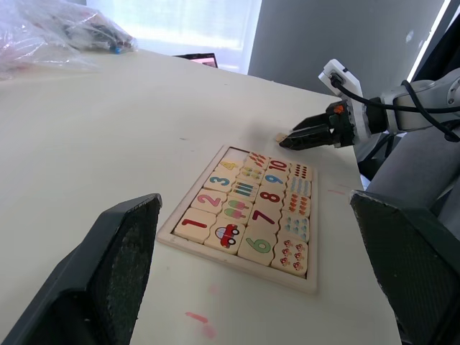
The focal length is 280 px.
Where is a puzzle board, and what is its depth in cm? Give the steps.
Location: (246, 217)
Opposite edges: (189, 190), (317, 232)
Size in the image = √((317 − 189)² + (232 − 190)²) = 135 px
True size ≈ 13.4 cm
Distance = focal length × true size ÷ size in the image = 280 × 13.4 ÷ 135 = 27.8 cm
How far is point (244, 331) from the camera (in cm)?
17.9
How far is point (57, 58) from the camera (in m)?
0.525
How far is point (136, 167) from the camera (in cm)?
31.6
